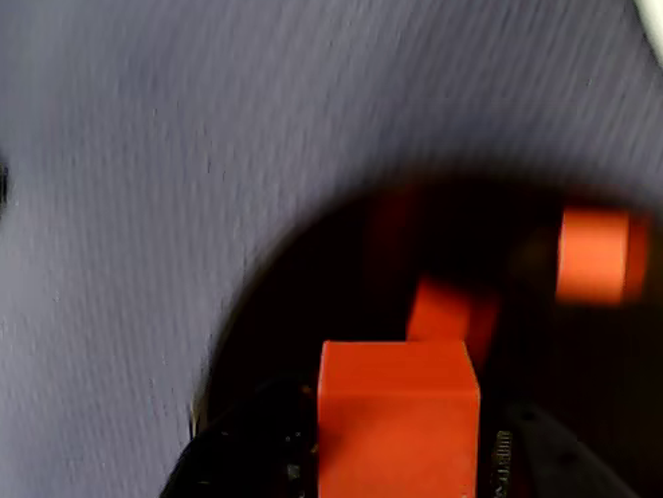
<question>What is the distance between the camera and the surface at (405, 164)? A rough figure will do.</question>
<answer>From the lens, the surface at (405, 164) is about 238 millimeters away.</answer>
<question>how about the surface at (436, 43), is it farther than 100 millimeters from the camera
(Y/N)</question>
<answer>Y</answer>
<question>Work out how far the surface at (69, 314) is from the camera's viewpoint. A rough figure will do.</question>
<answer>The estimated depth of the surface at (69, 314) from the camera is 308 millimeters.</answer>
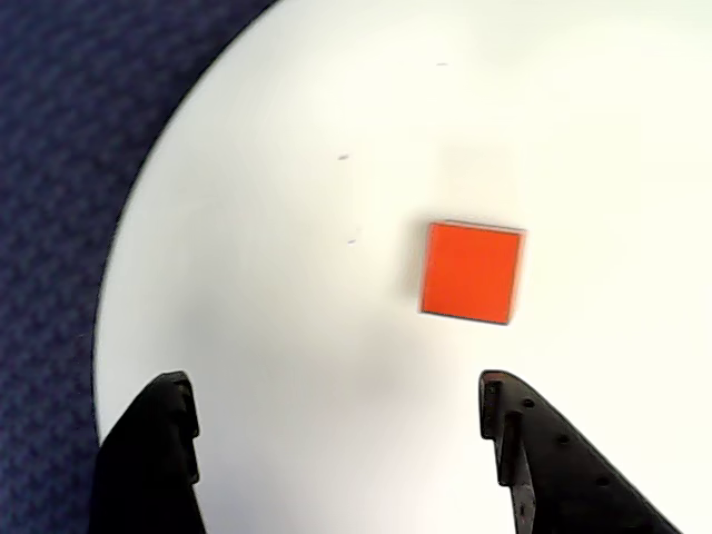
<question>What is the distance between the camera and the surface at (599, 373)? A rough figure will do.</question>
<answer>From the lens, the surface at (599, 373) is about 151 millimeters away.</answer>
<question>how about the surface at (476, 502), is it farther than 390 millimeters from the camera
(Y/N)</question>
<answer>N</answer>
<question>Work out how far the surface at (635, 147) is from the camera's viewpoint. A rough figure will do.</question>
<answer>The estimated depth of the surface at (635, 147) from the camera is 147 millimeters.</answer>
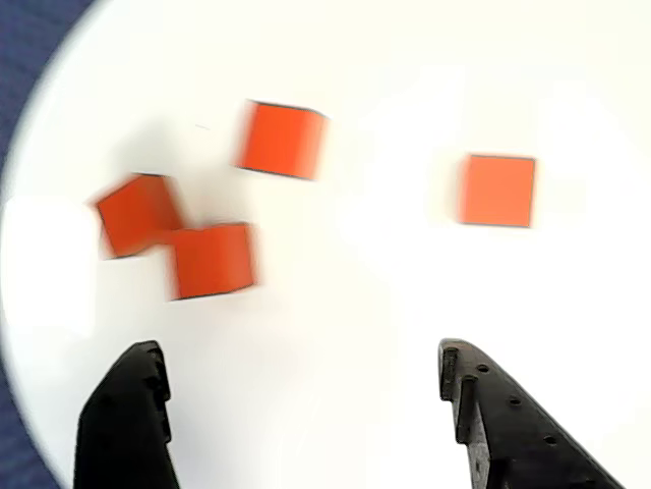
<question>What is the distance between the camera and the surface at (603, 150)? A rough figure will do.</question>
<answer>From the lens, the surface at (603, 150) is about 169 millimeters away.</answer>
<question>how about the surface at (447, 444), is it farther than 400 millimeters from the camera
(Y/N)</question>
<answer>N</answer>
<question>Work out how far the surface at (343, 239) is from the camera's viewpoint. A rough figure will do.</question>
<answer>The estimated depth of the surface at (343, 239) from the camera is 184 millimeters.</answer>
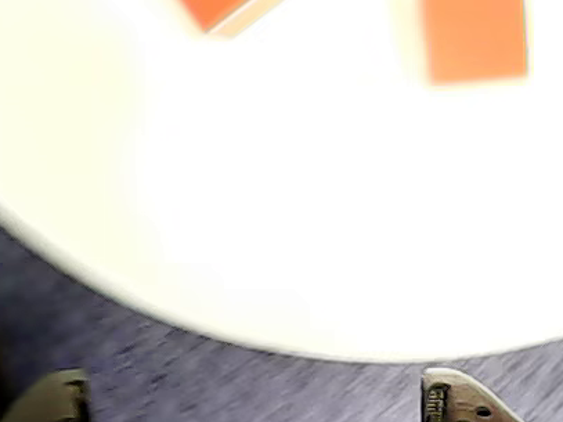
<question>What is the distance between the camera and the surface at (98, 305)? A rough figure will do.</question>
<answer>From the lens, the surface at (98, 305) is about 177 millimeters away.</answer>
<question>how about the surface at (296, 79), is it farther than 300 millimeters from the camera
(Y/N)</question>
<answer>N</answer>
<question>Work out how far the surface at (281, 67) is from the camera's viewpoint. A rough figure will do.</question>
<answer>The estimated depth of the surface at (281, 67) from the camera is 170 millimeters.</answer>
